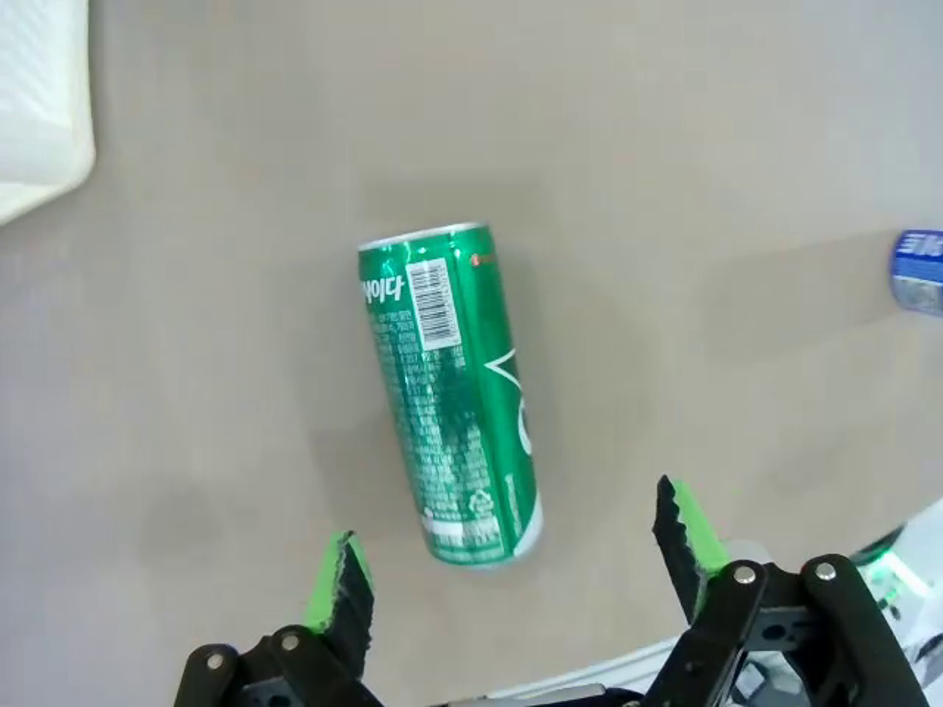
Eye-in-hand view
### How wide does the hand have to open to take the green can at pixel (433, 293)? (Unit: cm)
5.0 cm.

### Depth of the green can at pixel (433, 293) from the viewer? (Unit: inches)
7.1 in.

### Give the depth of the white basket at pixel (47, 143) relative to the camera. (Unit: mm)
161 mm.

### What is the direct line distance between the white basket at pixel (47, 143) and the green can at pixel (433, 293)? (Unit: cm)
18.3 cm.

